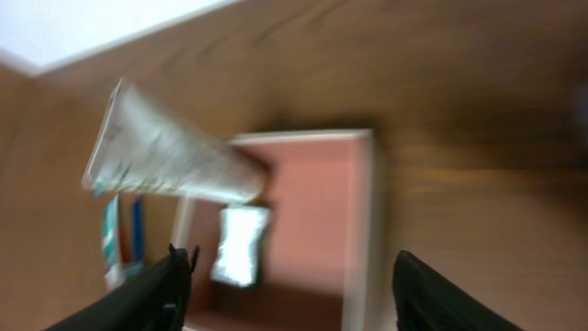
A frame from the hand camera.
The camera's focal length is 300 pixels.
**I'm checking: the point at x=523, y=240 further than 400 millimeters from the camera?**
No.

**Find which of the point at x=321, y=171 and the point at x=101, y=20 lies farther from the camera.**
The point at x=101, y=20.

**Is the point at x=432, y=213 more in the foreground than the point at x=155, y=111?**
No.

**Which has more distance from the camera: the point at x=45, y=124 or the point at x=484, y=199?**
The point at x=45, y=124.

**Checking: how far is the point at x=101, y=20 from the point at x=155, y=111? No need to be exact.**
About 505 millimeters.

